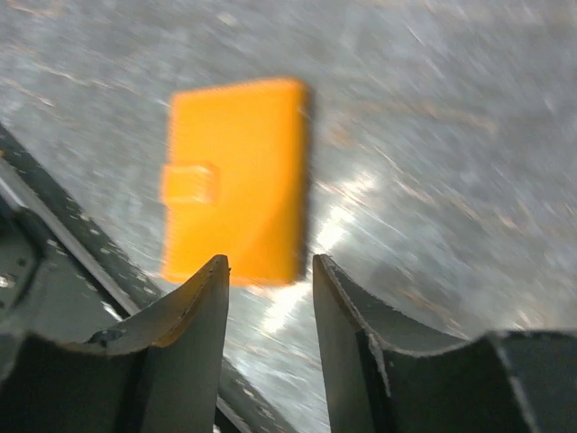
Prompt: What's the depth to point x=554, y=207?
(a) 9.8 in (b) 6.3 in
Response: (b) 6.3 in

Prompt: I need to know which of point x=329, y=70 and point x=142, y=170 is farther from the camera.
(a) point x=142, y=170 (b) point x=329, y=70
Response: (a) point x=142, y=170

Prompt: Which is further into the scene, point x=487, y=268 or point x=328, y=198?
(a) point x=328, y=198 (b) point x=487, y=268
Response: (a) point x=328, y=198

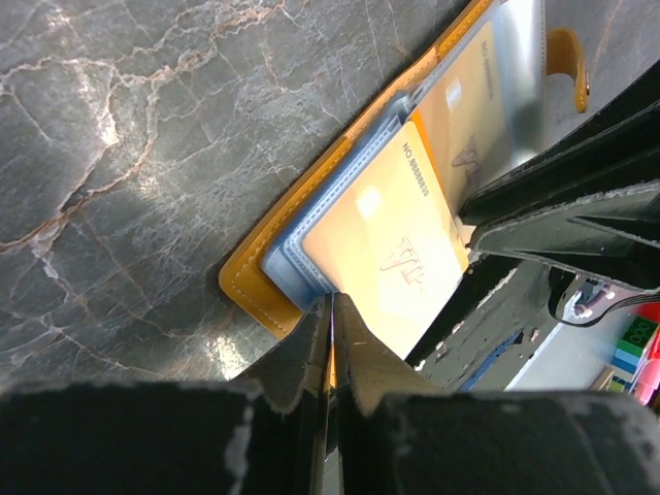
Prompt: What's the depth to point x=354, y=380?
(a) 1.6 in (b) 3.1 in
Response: (b) 3.1 in

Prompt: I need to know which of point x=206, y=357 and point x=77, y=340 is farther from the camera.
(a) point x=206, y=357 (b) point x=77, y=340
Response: (a) point x=206, y=357

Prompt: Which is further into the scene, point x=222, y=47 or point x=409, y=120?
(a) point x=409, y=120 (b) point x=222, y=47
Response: (a) point x=409, y=120

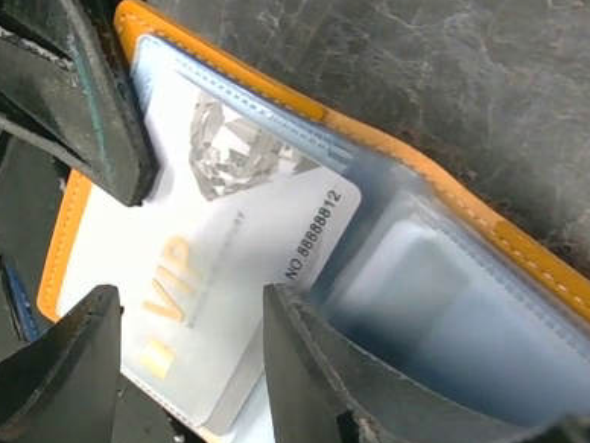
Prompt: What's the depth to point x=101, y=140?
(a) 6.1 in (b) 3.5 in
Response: (a) 6.1 in

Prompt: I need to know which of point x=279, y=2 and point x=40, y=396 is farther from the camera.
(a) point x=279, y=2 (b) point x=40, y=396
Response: (a) point x=279, y=2

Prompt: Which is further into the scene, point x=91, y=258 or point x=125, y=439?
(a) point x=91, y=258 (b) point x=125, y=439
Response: (b) point x=125, y=439

